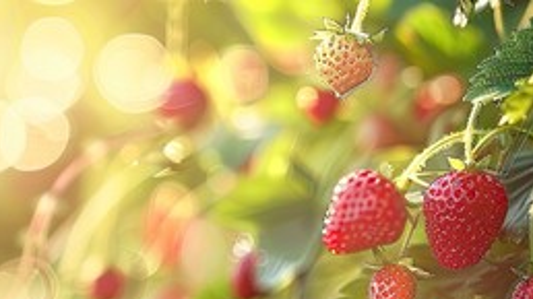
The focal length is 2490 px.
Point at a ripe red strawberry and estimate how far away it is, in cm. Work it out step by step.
Location: (463, 217)
Edge pixels: (447, 267), (478, 172)
Span in the image = √((478 − 447)² + (267 − 172)²) = 100 px
Actual span ≈ 2.9 cm
Depth = focal length × actual span ÷ span in the image = 2490 × 2.9 ÷ 100 = 72.2 cm
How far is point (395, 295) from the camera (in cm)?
75.2
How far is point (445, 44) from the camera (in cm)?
94.9
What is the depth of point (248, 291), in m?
0.979
